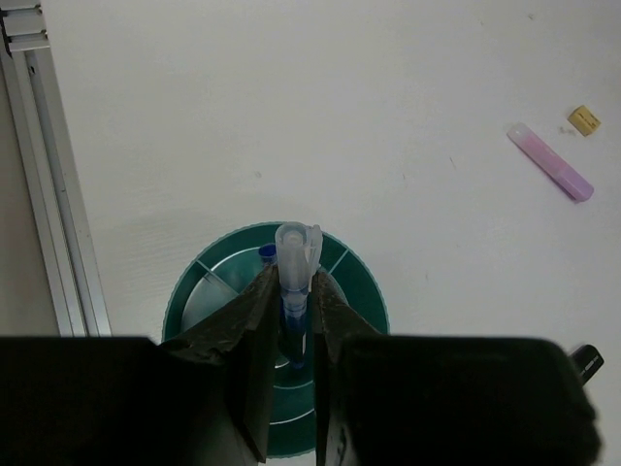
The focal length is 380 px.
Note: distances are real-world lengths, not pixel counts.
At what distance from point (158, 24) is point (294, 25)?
143 mm

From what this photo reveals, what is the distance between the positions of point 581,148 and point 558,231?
12.4cm

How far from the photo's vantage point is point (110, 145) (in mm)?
346

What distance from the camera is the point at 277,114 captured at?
38.9 centimetres

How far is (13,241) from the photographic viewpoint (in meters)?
0.326

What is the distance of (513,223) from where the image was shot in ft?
1.377

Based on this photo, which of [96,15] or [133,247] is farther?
[96,15]

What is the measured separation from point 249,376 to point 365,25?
46.3 centimetres

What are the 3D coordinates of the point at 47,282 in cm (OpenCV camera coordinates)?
(-23.4, 4.0, 33.5)

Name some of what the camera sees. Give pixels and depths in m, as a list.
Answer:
- round teal cup (366, 296): 0.271 m
- blue pen (295, 245): 0.132 m

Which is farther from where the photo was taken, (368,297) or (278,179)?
(278,179)

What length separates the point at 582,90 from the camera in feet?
1.618

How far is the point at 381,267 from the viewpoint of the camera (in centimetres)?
37.4

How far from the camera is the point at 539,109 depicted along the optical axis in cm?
46.9

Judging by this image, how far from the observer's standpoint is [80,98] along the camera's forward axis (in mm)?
350

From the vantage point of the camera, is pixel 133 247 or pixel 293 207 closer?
pixel 133 247

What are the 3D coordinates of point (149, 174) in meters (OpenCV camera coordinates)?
(-0.147, -0.057, 0.347)

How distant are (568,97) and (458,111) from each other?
6.63 inches
